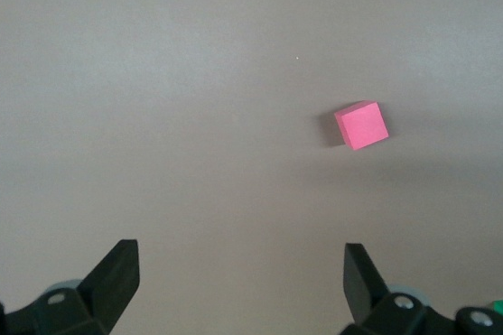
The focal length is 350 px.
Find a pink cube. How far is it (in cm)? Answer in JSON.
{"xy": [360, 121], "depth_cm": 54.5}
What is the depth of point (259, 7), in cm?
58.3
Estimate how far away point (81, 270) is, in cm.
65.5
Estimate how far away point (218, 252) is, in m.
0.642
